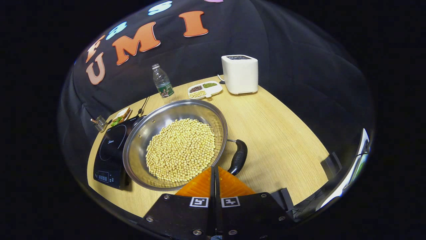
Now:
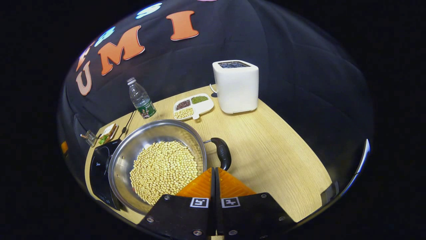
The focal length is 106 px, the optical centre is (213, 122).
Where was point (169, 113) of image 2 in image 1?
[184, 95]
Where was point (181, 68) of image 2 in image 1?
[192, 60]
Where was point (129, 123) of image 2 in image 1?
[145, 105]
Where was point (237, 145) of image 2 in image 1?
[243, 115]
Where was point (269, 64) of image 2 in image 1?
[270, 59]
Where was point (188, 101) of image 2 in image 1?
[200, 86]
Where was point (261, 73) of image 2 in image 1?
[260, 65]
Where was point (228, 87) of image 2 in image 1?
[234, 74]
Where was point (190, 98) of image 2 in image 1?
[202, 84]
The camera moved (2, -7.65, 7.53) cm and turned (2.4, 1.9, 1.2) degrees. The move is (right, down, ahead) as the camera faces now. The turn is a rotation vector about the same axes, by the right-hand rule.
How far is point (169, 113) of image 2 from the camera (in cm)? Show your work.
Match in image 1: (184, 95)
Lens distortion: too large to triangulate
Depth ≈ 39.7 cm
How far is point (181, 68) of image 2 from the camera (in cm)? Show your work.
Match in image 1: (192, 60)
Lens distortion: too large to triangulate
Depth ≈ 49.7 cm
